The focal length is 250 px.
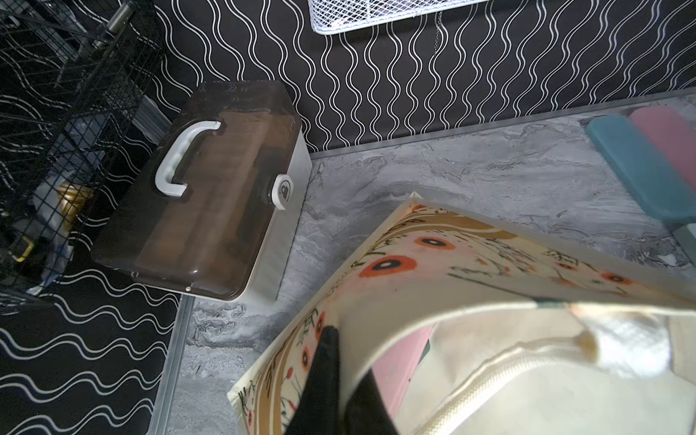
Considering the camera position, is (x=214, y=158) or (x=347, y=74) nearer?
(x=214, y=158)

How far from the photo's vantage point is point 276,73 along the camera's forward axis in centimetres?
46.0

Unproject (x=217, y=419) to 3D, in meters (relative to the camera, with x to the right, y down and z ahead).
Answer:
(-0.202, 0.291, 0.398)

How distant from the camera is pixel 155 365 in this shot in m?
0.466

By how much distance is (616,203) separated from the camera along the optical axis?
1.481 ft

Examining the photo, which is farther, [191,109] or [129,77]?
[191,109]

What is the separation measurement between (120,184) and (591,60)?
0.922 metres

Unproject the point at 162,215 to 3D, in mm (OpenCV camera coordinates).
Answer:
(-240, -3, 318)

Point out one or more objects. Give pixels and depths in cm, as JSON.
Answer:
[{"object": "brown-lidded white box", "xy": [208, 193], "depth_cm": 32.7}]

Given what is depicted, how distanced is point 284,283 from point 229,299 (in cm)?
14.9

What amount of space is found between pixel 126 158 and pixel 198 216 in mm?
278

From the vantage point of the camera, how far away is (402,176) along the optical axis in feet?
1.779

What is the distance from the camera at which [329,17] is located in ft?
0.889

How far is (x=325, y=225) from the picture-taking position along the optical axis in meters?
0.516

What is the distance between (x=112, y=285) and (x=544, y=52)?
33.87 inches

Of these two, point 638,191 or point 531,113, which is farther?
point 531,113

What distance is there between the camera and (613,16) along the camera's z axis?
1.391 ft

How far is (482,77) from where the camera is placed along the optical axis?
19.51 inches
